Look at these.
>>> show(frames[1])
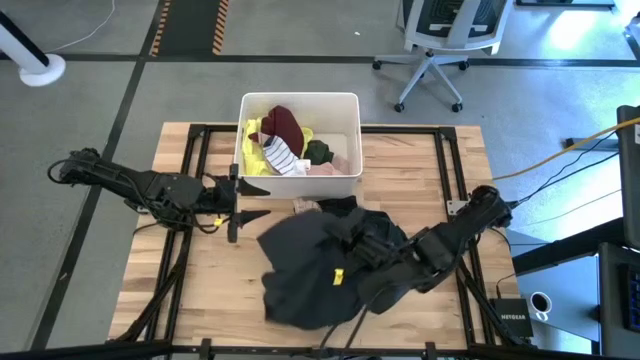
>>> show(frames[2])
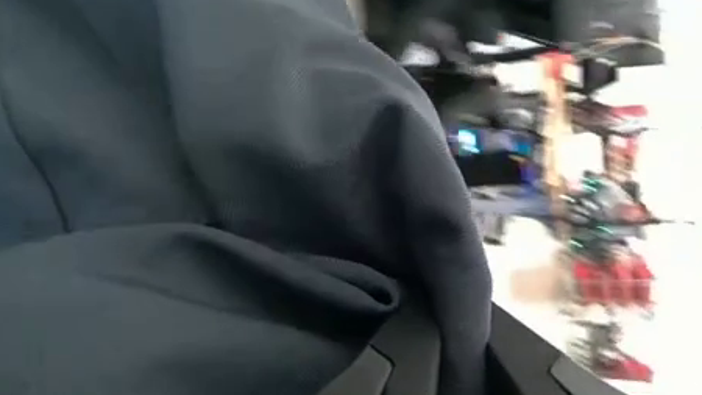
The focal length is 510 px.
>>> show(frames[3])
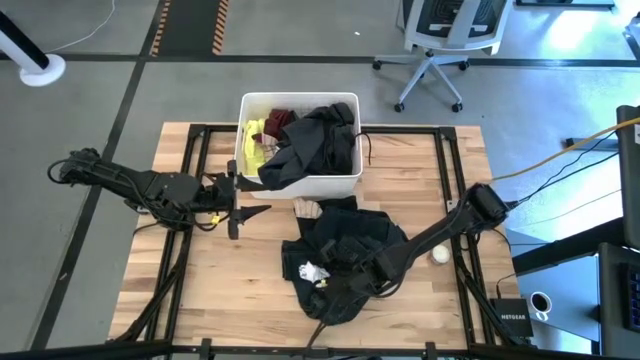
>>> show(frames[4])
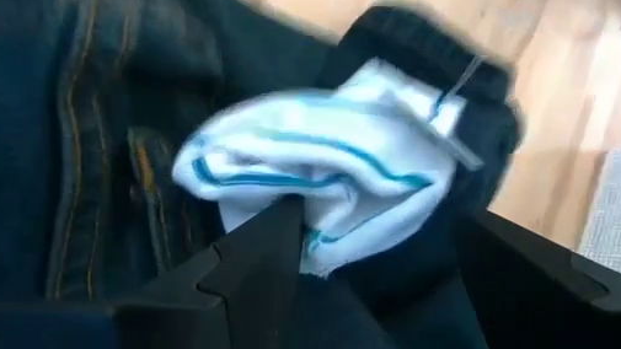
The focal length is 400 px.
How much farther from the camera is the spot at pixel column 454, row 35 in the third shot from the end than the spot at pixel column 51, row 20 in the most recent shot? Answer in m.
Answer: 0.148 meters
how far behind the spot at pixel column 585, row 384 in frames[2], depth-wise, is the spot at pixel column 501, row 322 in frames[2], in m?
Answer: 0.021 meters
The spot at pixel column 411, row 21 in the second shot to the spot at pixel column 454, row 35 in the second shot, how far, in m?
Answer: 0.029 meters
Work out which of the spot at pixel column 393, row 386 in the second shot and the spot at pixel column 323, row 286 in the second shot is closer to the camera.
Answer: the spot at pixel column 393, row 386 in the second shot
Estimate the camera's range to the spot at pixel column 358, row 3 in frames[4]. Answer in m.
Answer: 0.229 meters
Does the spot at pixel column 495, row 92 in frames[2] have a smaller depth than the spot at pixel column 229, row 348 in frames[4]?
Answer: no
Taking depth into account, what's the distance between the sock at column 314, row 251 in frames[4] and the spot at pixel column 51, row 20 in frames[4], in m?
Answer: 0.119 meters
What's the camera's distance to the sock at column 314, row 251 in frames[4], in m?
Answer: 0.125 meters
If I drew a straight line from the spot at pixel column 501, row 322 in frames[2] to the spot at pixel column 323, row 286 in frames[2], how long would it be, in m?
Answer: 0.038 meters
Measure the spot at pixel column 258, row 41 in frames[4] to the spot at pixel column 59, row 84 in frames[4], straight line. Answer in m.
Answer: 0.080 meters
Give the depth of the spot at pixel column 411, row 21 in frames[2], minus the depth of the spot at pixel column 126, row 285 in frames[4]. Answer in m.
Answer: 0.131 meters
